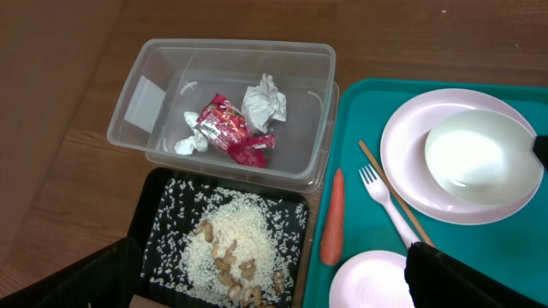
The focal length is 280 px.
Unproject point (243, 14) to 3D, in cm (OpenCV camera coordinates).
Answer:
(-6.3, -28.2, 55.4)

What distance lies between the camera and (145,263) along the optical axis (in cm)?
44.3

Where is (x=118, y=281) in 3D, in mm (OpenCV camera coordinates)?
(-47, 38, 82)

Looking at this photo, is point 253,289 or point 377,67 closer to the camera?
point 253,289

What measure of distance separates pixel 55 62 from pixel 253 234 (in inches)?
20.73

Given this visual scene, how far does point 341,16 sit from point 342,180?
30.4 centimetres

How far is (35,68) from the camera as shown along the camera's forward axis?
20.56 inches

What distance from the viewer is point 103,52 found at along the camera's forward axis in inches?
24.48

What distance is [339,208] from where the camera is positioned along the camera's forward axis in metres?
0.379

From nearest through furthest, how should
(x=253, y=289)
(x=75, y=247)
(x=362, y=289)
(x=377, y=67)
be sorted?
(x=362, y=289), (x=253, y=289), (x=377, y=67), (x=75, y=247)

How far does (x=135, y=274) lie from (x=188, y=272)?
0.365 meters

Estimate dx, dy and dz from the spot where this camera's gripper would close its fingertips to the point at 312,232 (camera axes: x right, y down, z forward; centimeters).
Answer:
(5.4, 7.6, 29.8)

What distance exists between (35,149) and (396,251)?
66.8cm

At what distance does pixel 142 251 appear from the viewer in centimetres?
44.5

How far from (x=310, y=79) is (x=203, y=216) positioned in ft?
0.908

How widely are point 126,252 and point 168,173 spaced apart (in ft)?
1.339

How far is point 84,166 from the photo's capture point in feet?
1.759

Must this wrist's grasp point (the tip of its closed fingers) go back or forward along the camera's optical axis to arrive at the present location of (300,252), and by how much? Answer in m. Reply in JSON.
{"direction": "forward", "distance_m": 0.291}

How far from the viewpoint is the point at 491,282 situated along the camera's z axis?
6.5 cm

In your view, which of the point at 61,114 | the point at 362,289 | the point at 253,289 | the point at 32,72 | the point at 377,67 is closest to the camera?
the point at 362,289

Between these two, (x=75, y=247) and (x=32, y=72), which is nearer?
(x=75, y=247)

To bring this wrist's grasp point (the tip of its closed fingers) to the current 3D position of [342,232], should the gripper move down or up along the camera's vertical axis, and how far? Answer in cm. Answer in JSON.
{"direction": "down", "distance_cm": 6.9}

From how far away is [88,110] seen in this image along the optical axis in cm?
57.9

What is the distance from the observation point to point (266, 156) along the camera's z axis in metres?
0.445

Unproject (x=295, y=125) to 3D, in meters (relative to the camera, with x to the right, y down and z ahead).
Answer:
(0.033, -0.048, 0.451)

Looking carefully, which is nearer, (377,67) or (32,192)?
(377,67)

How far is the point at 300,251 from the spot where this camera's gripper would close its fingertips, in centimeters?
31.1
